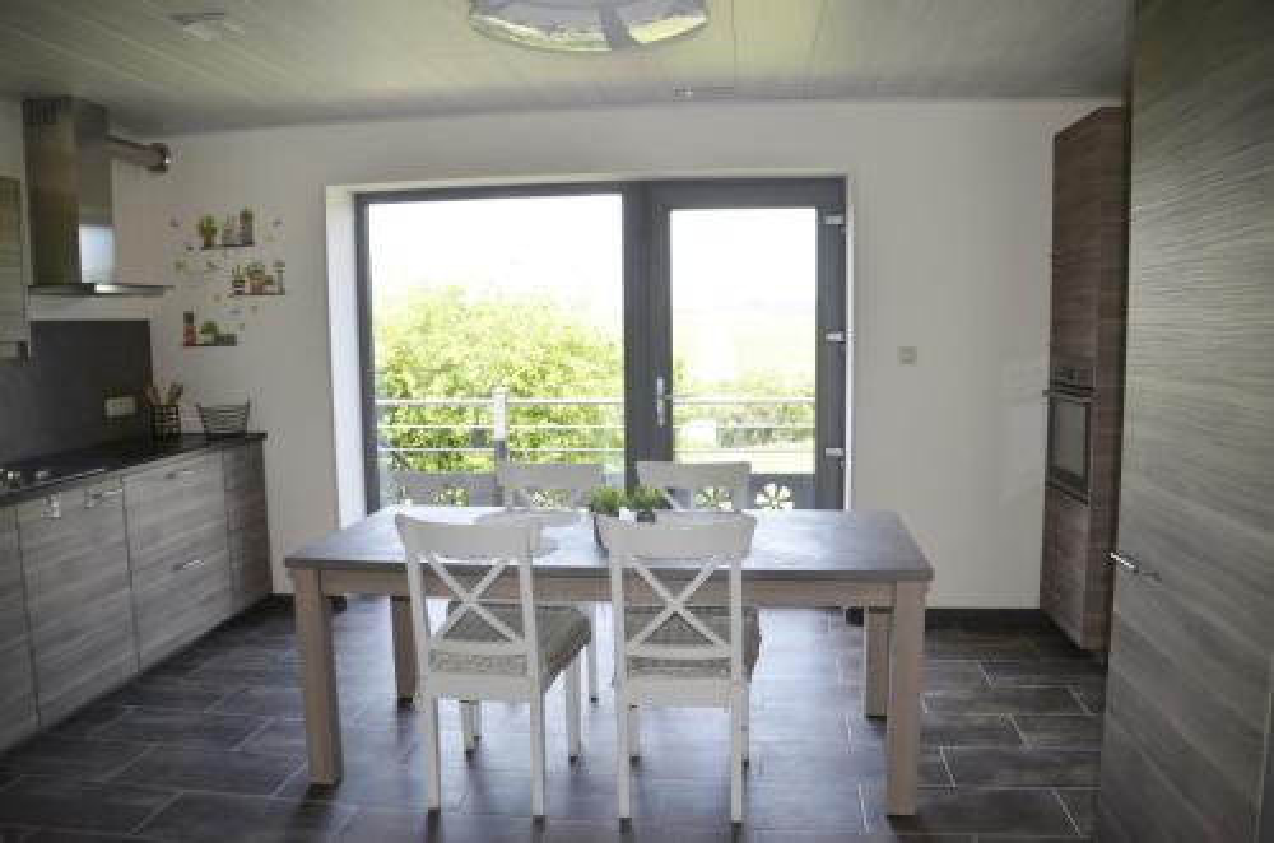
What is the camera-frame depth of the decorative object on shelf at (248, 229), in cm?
465.2
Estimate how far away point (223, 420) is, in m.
4.664
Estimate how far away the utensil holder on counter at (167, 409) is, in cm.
466.4
